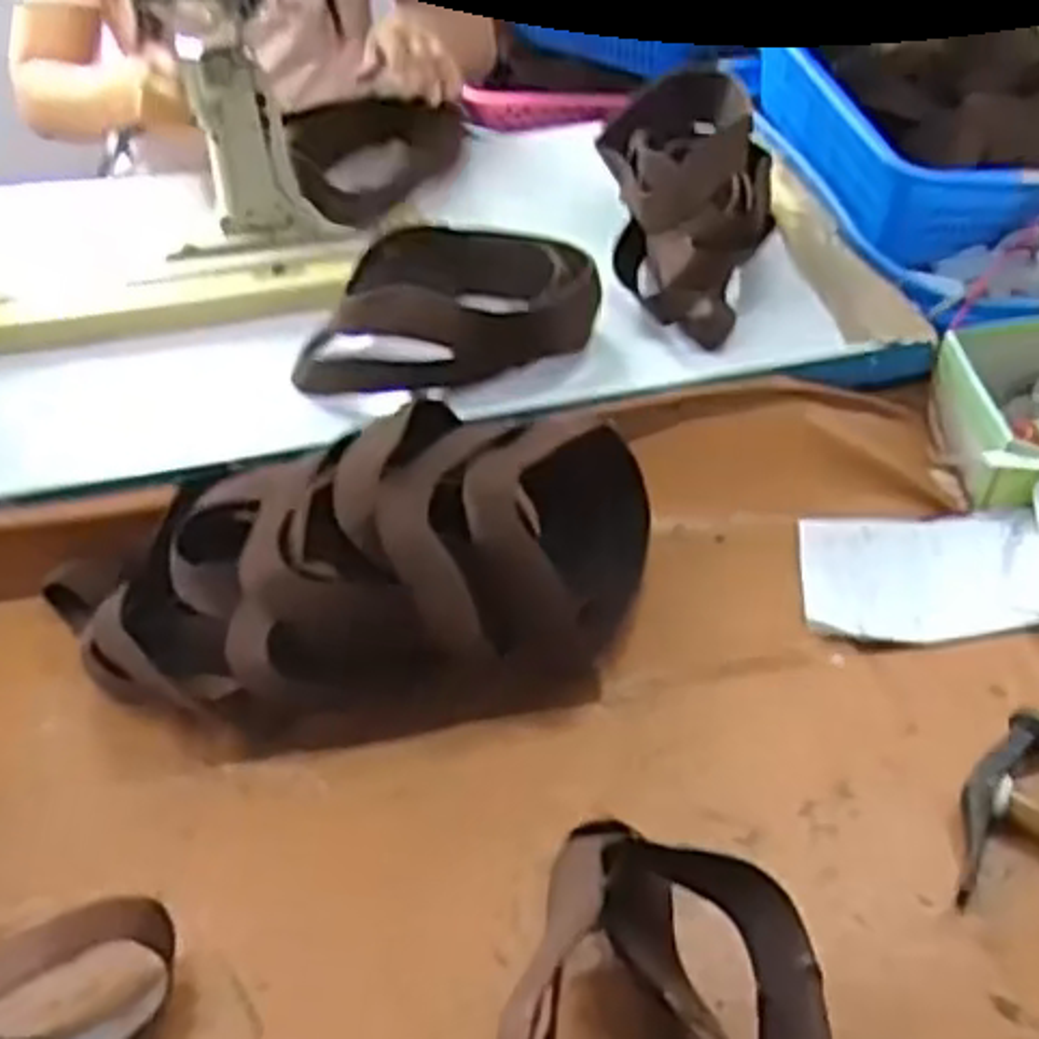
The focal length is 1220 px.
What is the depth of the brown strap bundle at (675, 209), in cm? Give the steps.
Opposite edges: (674, 71), (719, 349)
Real size ~ 26.1 cm
Size in pixels = sqrt((719 - 674)**2 + (349 - 71)**2) = 282 px
Depth = focal length * real size / size in pixels = 1220 * 26.1 / 282 = 112.9 cm
